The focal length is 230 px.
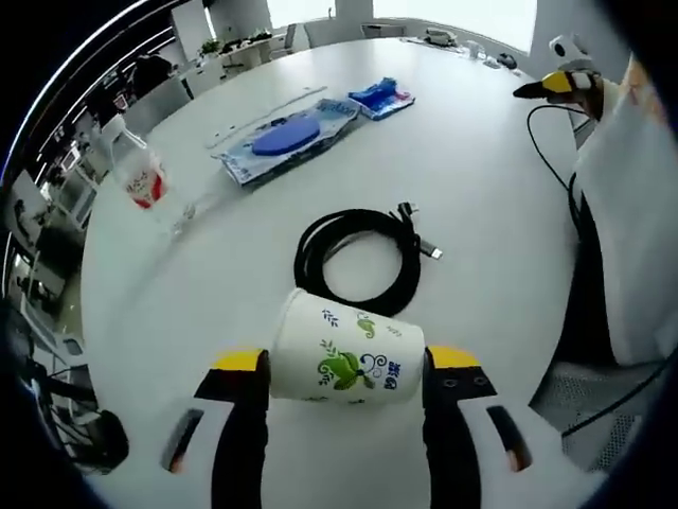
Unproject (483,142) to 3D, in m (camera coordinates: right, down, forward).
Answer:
(0.223, -0.177, 0.280)

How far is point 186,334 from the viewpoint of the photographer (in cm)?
17.3

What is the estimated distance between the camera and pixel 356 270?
0.19 metres

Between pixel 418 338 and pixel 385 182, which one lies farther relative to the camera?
pixel 385 182

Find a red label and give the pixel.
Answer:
[141,178]

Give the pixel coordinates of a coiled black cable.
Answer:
[358, 261]

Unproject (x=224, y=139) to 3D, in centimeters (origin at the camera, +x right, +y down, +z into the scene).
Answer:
(-22.7, -21.0, 33.6)

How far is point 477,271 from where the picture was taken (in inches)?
7.21

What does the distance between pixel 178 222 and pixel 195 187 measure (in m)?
0.07

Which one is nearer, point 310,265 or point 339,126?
point 310,265

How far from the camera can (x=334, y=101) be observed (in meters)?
0.30

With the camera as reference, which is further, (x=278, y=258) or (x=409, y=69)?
(x=409, y=69)

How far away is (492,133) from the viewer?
0.30 meters

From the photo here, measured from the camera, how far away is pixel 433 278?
18.5 centimetres

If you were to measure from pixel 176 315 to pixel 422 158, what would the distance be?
1.139 ft

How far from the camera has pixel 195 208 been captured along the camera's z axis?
0.25 meters

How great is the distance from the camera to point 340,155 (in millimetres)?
271

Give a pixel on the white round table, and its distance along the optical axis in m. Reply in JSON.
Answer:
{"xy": [477, 159], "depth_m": 0.258}

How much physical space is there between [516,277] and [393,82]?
393mm

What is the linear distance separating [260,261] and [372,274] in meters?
0.11
